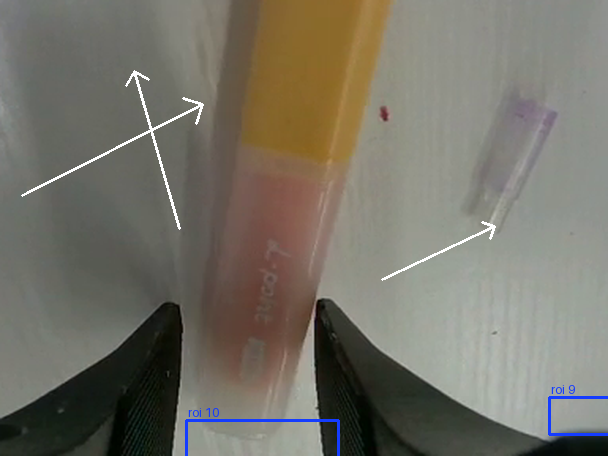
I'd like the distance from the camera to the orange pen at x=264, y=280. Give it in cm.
13.3cm.

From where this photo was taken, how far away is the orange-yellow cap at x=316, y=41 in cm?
11.8cm.

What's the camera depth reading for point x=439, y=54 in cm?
14.3cm.

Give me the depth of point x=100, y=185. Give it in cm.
13.0cm.

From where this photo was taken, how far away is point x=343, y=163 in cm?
12.9cm.

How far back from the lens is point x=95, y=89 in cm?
12.1cm.

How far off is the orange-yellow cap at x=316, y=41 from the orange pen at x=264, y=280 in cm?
5.0cm.

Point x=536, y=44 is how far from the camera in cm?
15.0cm.

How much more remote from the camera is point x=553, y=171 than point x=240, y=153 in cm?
3.9cm.

